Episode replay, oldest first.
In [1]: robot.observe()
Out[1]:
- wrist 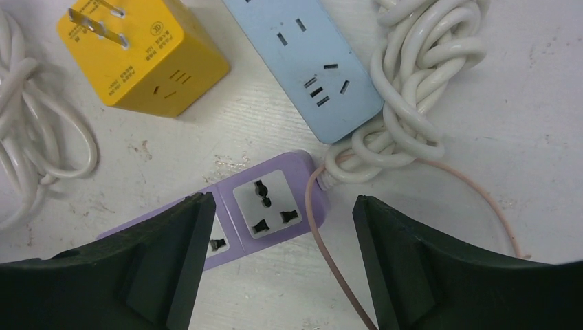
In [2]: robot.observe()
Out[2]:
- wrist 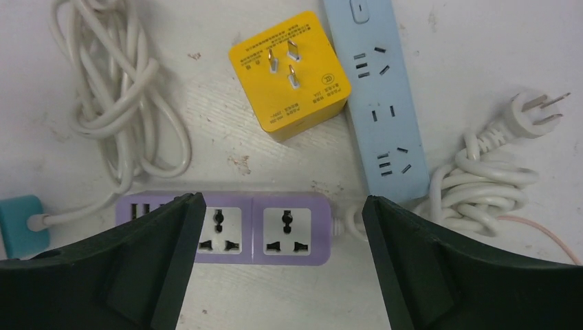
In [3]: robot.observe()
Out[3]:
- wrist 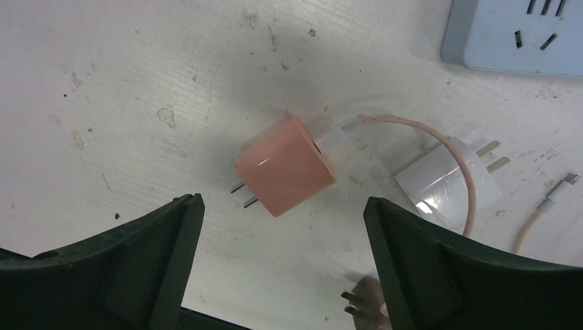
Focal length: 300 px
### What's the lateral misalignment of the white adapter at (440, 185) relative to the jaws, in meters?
Right 0.087 m.

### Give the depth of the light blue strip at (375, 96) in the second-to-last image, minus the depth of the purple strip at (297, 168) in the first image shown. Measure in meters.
0.030 m.

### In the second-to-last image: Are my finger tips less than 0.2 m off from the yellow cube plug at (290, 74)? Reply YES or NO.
YES.

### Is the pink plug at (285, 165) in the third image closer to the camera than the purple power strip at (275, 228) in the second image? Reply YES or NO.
YES.

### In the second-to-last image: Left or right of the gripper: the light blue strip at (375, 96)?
Right.

